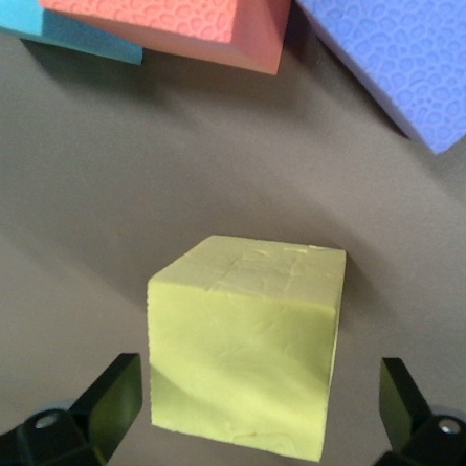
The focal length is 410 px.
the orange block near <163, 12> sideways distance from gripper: left 0.023 m
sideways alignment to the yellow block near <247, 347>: left 0.002 m
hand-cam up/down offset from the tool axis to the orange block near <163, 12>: up 0.124 m
